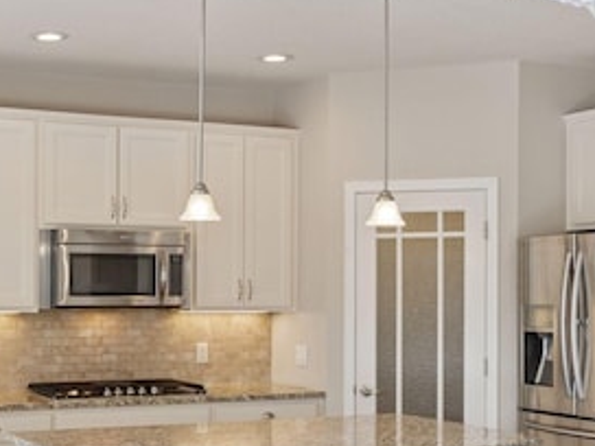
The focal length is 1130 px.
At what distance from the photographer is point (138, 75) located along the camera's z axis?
6158 millimetres

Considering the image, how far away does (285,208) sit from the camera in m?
6.45

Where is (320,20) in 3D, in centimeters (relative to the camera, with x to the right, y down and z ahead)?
(9, -88, 507)

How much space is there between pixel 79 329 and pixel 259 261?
107 centimetres

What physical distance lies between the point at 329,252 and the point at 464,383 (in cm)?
101

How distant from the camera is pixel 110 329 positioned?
20.5 feet

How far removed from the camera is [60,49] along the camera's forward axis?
18.0 ft

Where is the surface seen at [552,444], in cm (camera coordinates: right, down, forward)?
(122, 108, 560)

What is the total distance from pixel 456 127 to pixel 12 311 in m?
2.49

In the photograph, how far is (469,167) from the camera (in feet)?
19.9

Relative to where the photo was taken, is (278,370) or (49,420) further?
(278,370)

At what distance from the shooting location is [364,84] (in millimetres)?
6219

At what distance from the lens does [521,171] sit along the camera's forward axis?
599 centimetres

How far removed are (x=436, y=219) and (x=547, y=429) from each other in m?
1.22

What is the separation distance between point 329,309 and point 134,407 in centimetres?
126

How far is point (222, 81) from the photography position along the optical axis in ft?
21.0

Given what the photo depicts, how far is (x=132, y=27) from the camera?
16.7 feet

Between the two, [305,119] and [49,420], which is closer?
[49,420]

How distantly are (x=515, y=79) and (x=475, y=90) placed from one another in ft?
0.66

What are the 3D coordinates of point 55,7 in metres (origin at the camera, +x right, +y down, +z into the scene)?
(-1.01, -0.90, 4.72)
